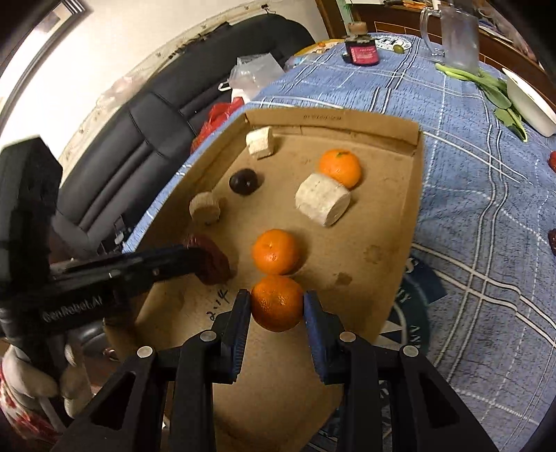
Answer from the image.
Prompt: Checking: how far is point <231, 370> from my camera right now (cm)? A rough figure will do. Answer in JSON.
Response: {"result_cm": 7}

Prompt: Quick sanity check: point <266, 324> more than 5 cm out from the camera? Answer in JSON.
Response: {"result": true}

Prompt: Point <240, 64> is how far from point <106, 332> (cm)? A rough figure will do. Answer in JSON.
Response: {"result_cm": 88}

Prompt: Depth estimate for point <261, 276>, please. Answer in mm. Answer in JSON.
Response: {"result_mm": 162}

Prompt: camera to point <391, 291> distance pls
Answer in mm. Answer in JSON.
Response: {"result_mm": 99}

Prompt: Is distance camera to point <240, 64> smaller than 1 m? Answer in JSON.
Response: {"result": true}

